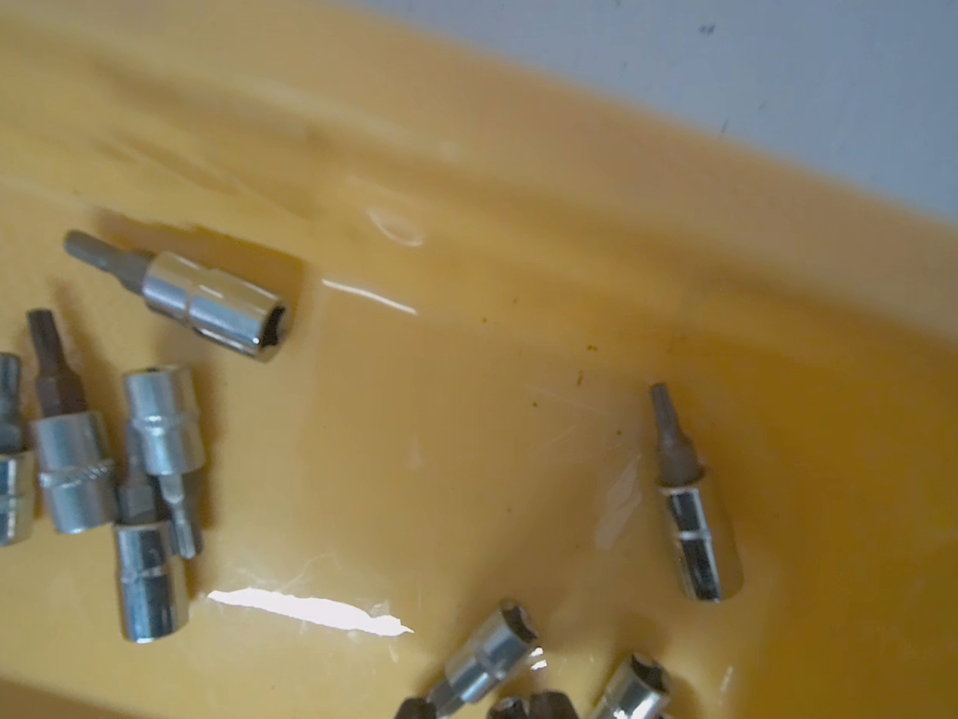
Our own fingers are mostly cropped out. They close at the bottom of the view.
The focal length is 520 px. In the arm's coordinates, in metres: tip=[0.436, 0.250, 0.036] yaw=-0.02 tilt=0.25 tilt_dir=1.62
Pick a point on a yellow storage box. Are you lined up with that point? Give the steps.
Yellow storage box: pixel (553, 258)
Spot straight below the gripper: (454, 657)
Error right in the image ≈ 0.017 m
Error up in the image ≈ 0.075 m
Image right, in the arm's axes = (cos(yaw), sin(yaw)) = (cos(-0.02), sin(-0.02)) = (1.000, -0.020)
Image up, in the arm's axes = (-sin(yaw), cos(yaw)) = (0.020, 1.000)
Move = error right × image right + error up × image up = 0.017 × (1.000, -0.020) + 0.075 × (0.020, 1.000) = (0.019, 0.075) m
Goal = tip + move = (0.436, 0.250) + (0.019, 0.075) = (0.455, 0.325) m
Length of the move = √(0.019² + 0.075²) = 0.077 m
Lined up (within 0.02 m)? 0.077 ≥ 0.02, so no
